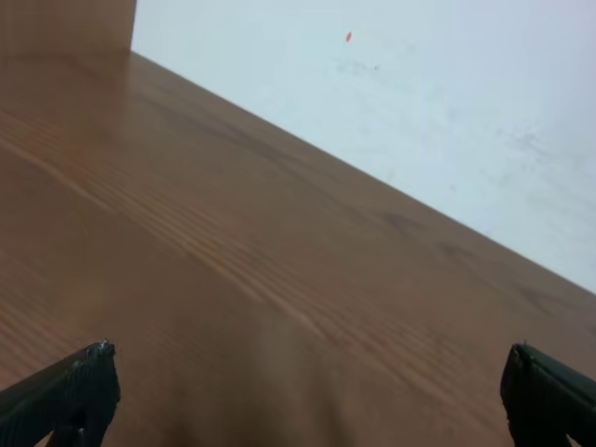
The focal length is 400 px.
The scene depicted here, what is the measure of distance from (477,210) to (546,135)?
134mm

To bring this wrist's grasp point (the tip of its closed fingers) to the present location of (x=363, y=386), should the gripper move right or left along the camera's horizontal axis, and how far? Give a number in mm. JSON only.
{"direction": "right", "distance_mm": 49}

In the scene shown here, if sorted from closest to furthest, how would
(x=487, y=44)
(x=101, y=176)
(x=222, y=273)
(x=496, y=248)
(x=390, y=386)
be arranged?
1. (x=390, y=386)
2. (x=222, y=273)
3. (x=101, y=176)
4. (x=487, y=44)
5. (x=496, y=248)

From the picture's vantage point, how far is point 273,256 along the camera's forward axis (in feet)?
1.305

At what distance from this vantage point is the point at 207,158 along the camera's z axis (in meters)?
0.507

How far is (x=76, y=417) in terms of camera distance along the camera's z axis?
0.273 ft

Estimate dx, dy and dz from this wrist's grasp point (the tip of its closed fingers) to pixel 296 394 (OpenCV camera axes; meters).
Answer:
(-0.002, 0.087, 0.190)

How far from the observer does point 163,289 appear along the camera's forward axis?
1.049 feet

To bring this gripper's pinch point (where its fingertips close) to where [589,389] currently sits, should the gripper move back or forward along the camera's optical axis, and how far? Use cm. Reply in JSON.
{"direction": "back", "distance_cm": 2.3}

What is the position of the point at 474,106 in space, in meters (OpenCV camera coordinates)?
(0.237, -0.157, 0.534)

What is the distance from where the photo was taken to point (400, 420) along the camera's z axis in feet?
0.969

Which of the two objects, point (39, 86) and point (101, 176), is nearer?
point (101, 176)

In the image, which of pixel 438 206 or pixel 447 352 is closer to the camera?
pixel 447 352

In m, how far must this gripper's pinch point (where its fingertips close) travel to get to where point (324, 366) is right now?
0.231

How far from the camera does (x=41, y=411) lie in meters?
0.072

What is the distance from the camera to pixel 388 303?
0.397 m

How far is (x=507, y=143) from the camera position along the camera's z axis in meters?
0.535

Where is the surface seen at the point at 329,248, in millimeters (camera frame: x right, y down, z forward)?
(34, 28, 438)

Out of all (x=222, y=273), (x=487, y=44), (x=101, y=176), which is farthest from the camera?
(x=487, y=44)

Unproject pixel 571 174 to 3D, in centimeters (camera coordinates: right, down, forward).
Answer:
(35.9, -6.4, 51.8)

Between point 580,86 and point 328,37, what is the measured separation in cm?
33.0

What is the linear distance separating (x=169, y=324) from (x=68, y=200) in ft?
0.528

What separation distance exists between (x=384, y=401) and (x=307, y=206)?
25.3 cm

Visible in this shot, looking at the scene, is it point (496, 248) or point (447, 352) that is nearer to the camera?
point (447, 352)

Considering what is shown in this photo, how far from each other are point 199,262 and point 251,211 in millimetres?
107

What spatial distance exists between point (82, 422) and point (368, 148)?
1.899ft

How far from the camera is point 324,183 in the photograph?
56.0 cm
